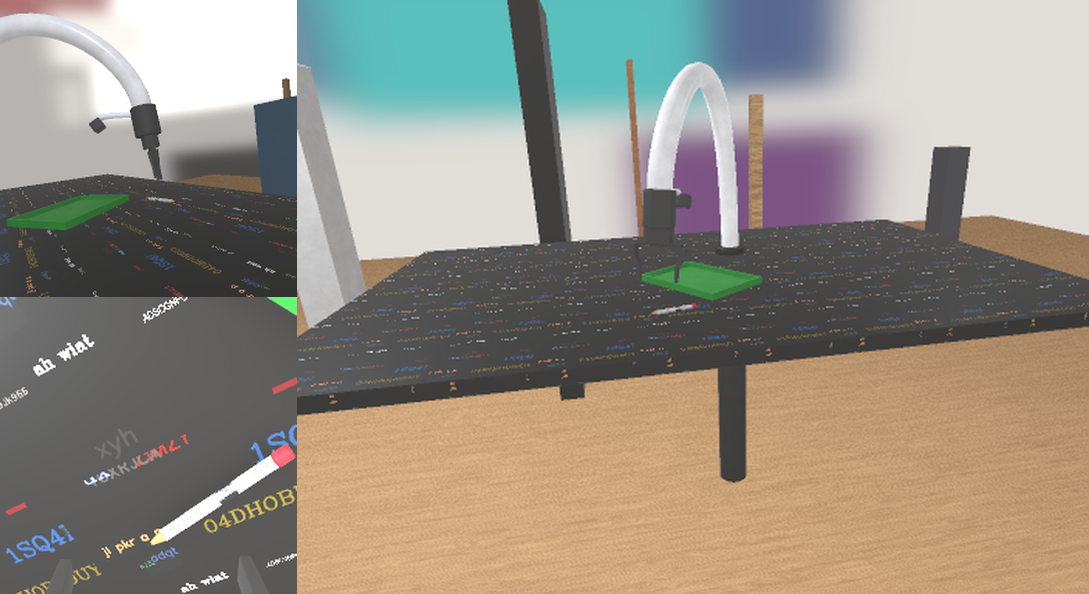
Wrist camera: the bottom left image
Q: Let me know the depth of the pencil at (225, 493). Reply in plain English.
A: From where the picture was taken, the pencil at (225, 493) is about 21.2 centimetres away.
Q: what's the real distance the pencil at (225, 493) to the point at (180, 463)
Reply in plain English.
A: The point at (180, 463) lies at a distance from the pencil at (225, 493) of about 2.9 centimetres.
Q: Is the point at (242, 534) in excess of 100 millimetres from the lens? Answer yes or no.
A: Yes
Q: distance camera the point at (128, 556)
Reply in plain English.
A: The camera sees the point at (128, 556) at a depth of 24.5 centimetres.
